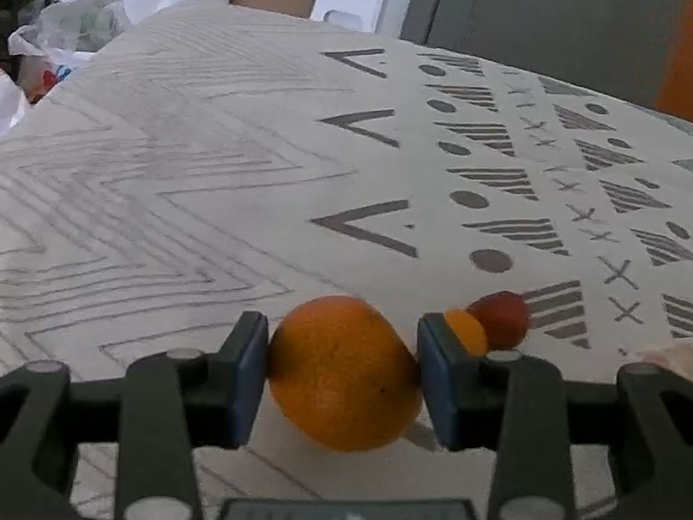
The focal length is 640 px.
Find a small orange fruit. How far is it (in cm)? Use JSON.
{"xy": [340, 372], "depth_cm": 13.2}
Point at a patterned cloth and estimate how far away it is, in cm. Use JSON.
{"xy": [231, 159], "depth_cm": 28.7}
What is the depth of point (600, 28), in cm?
161.7
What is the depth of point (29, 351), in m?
0.176
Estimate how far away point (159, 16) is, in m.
0.406
